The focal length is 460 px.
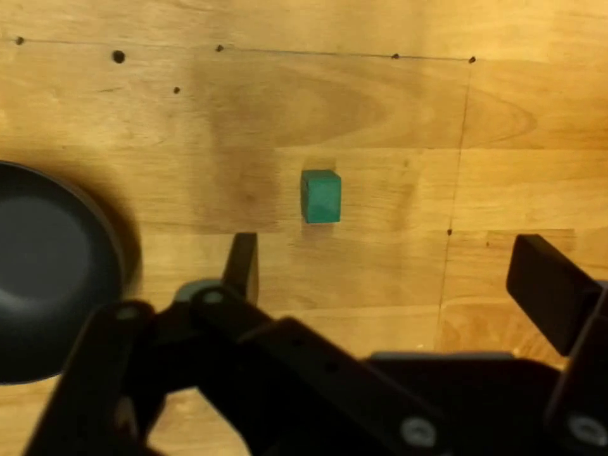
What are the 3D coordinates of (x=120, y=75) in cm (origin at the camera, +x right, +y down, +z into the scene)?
(-14.5, -12.0, 36.7)

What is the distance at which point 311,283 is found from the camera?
427 mm

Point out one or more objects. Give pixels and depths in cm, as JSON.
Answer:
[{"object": "bowl", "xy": [22, 253], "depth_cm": 38.7}]

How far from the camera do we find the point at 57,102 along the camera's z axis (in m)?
0.37

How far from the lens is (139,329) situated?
3.92 inches

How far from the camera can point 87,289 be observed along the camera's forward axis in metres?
0.40

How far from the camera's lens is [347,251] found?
0.42 meters

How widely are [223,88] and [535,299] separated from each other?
11.98 inches

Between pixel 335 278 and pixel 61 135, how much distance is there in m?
0.26

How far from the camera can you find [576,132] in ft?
1.40

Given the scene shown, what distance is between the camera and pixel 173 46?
1.206 feet

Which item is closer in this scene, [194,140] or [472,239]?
[194,140]

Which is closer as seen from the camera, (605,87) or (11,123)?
(11,123)

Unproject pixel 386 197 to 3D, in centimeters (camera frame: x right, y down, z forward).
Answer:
(7.3, -2.7, 41.6)

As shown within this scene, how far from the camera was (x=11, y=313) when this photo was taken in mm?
395

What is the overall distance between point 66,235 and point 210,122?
0.503 feet

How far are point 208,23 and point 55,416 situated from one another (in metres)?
0.35
